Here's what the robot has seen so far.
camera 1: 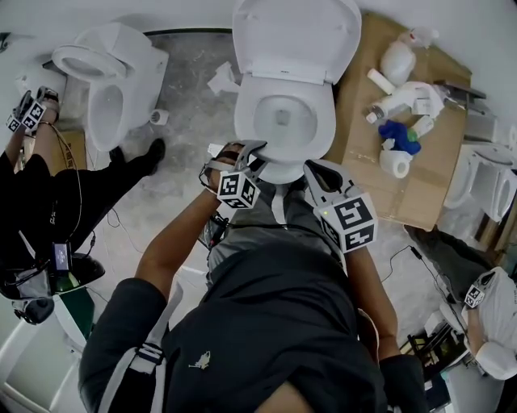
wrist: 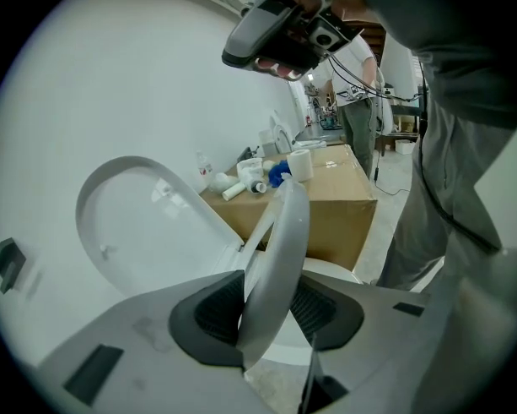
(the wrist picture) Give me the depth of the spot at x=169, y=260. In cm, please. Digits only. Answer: 32.8
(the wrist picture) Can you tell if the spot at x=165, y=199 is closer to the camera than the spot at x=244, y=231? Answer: Yes
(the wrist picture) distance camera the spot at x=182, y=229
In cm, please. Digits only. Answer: 38.9
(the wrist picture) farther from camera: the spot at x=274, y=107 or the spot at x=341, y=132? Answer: spot at x=341, y=132
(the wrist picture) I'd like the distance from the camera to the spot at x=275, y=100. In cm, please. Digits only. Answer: 173.7
